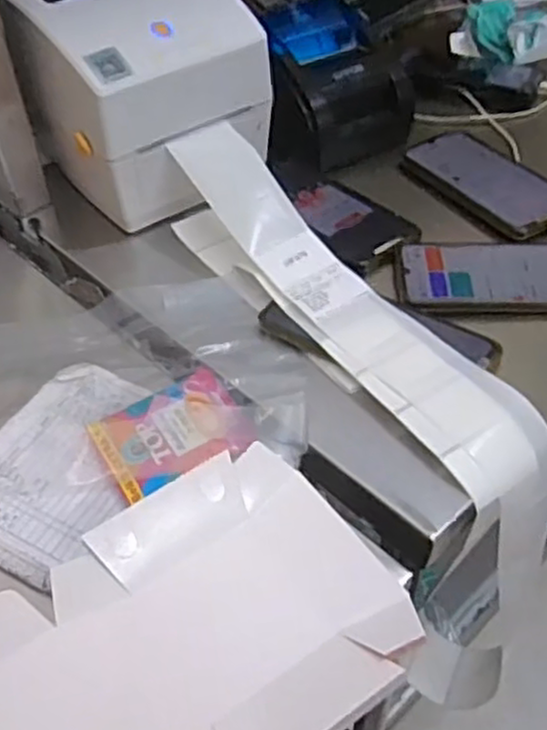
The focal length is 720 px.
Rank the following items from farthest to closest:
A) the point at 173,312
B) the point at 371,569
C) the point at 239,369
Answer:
the point at 173,312, the point at 239,369, the point at 371,569

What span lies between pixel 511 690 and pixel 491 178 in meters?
0.83

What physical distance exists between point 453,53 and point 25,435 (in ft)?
2.36

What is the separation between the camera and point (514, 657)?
115.9 centimetres

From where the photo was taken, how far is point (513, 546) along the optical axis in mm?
1189

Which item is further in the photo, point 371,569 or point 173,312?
point 173,312

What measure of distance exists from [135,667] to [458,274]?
1.270 ft

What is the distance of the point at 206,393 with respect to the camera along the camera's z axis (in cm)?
53.5

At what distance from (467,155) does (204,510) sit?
0.48 meters

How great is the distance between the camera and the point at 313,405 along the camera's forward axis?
0.51 m

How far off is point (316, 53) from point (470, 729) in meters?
1.00

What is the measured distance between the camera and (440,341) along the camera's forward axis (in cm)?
54.3

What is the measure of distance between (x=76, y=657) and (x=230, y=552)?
0.353 feet

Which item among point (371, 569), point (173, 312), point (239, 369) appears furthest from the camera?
point (173, 312)

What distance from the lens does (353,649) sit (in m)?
0.40

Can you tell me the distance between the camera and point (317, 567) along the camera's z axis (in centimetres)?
42.9

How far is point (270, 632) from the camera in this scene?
0.41 m

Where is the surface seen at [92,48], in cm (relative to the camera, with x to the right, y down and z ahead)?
(-15.0, -25.7, 58.4)

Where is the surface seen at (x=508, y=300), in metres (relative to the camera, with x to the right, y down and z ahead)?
(0.181, -0.050, 0.580)

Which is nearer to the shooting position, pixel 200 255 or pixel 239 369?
pixel 239 369

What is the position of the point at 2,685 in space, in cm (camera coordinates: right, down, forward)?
(-15.6, 18.3, 39.3)

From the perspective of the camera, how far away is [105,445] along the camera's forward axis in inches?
20.09
